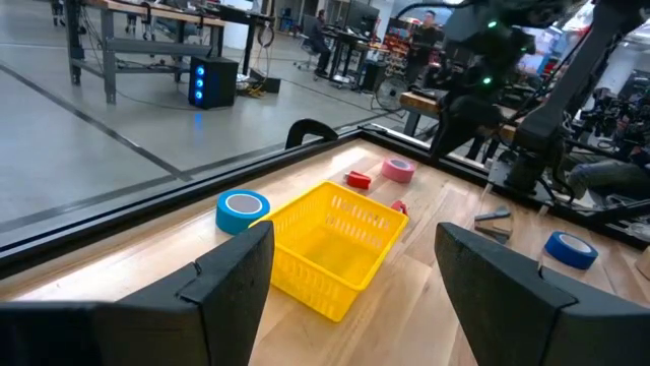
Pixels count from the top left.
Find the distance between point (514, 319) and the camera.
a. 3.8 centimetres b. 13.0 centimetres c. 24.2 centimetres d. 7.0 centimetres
d
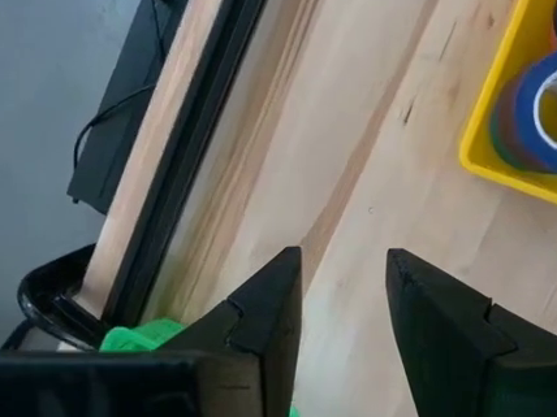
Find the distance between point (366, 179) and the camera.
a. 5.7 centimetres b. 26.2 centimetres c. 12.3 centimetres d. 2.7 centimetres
b
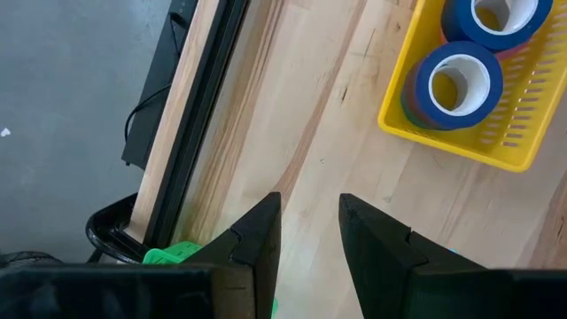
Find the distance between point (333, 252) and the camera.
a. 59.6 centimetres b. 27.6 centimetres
b
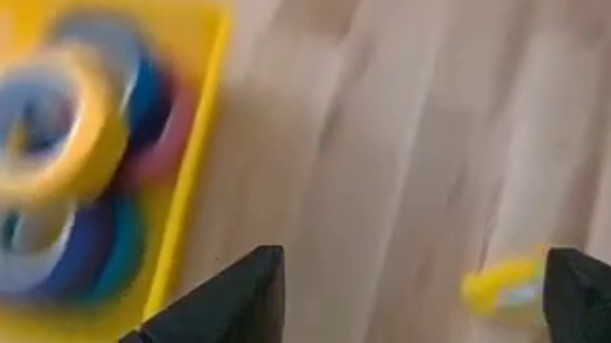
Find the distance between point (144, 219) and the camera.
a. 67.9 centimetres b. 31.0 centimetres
b
